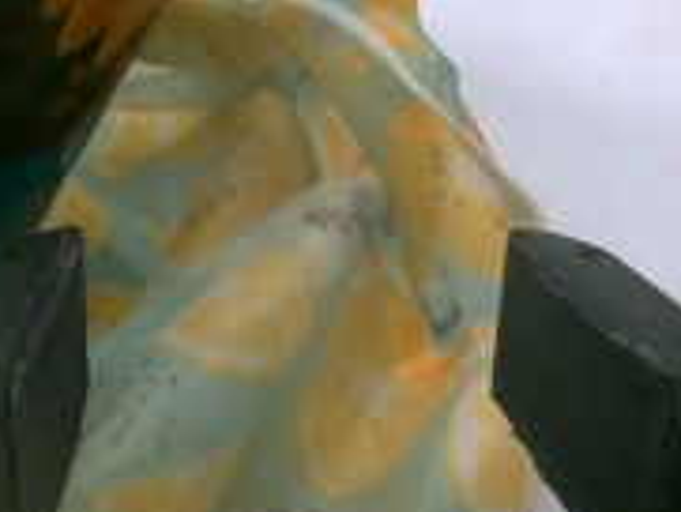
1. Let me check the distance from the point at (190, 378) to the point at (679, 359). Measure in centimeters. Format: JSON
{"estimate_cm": 6.8}
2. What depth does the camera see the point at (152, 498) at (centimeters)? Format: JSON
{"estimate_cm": 10.8}
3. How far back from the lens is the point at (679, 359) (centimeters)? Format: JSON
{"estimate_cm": 7.7}
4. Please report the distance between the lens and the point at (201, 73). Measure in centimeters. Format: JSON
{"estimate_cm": 22.1}
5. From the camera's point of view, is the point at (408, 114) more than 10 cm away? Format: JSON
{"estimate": true}
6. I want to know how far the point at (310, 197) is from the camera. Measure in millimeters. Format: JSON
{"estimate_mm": 168}
